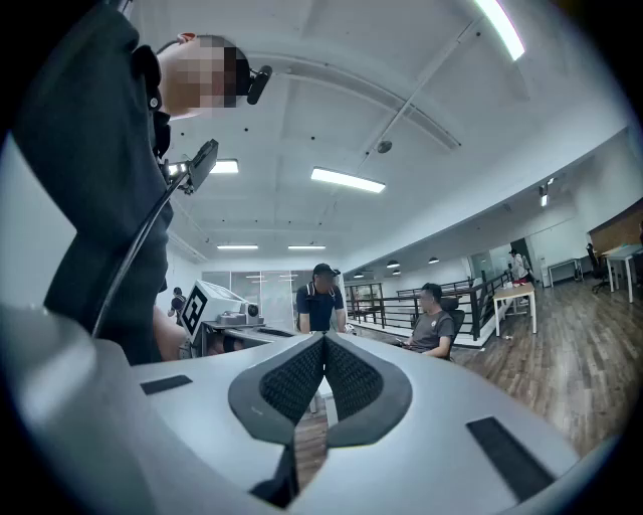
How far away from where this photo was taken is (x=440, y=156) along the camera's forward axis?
2194 millimetres

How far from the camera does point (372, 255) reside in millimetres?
4489

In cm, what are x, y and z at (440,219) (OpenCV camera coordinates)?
(219.0, -72.6, 242.2)

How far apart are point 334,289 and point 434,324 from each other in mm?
1055

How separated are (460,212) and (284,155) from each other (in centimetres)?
322.2

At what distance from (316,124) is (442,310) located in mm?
2908

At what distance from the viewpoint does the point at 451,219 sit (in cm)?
220.2

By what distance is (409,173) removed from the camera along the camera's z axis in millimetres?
2808

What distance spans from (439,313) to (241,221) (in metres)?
4.974

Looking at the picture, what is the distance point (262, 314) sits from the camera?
183.18 inches

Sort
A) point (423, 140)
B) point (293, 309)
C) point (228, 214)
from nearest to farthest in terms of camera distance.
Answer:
point (423, 140) < point (228, 214) < point (293, 309)

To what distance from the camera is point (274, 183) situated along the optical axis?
297.6cm

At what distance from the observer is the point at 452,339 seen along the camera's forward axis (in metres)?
0.997

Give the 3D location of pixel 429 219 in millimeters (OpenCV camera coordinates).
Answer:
(2110, -773, 2659)

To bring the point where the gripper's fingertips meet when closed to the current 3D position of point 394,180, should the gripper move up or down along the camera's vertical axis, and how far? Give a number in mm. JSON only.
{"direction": "up", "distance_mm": 1813}

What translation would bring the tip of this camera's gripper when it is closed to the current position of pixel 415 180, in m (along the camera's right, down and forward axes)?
(2.013, -1.771, 2.750)

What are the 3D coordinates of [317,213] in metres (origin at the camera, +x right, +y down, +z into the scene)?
(-0.194, -1.283, 4.279)

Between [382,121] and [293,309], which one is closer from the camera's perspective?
[382,121]

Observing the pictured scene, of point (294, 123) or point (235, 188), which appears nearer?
point (294, 123)

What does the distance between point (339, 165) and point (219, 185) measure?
8.415 feet

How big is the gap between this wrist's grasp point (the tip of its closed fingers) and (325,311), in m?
1.545

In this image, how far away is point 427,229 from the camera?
2711 mm

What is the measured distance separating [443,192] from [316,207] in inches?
117.44

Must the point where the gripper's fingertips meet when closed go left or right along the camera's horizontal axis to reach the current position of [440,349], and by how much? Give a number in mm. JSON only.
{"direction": "right", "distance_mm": 952}

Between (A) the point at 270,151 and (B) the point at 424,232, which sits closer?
(A) the point at 270,151

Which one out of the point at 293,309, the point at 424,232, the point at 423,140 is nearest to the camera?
the point at 423,140

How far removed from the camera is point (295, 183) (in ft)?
10.076
